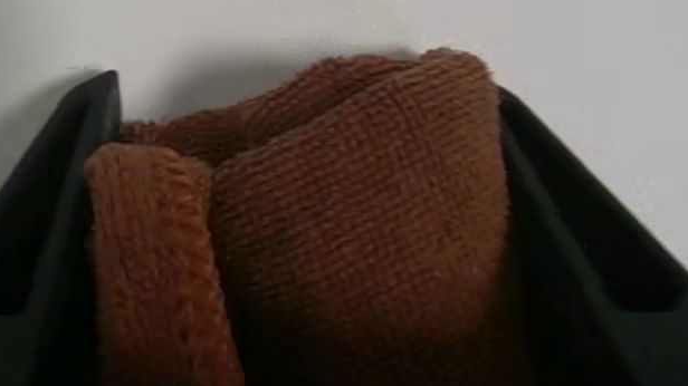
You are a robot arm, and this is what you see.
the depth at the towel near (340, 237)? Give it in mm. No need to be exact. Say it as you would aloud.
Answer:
eighty-seven millimetres
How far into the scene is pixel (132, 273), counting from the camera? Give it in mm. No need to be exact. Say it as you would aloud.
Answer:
seventy-eight millimetres
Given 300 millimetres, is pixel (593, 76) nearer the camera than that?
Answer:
yep
